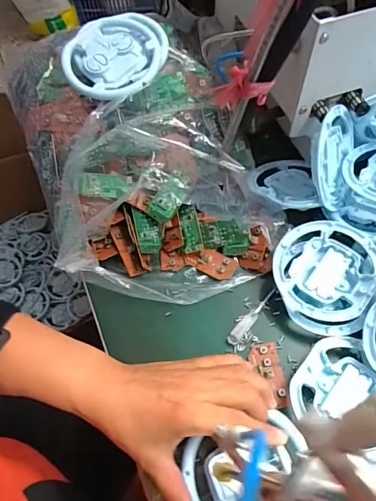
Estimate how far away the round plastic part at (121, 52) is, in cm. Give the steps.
Opposite edges: (60, 56), (168, 56)
Physical size ≈ 11.7 cm
Apparent size = 168 − 60 = 108 px
Focal length ≈ 420 px
Depth = focal length × physical size / apparent size = 420 × 11.7 / 108 = 45.5 cm
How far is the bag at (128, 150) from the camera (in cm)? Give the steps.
Opposite edges: (73, 30), (153, 300)
Physical size ≈ 32.0 cm
Apparent size = √((153 − 73)² + (300 − 30)²) = 282 px
Depth = focal length × physical size / apparent size = 420 × 32.0 / 282 = 47.7 cm
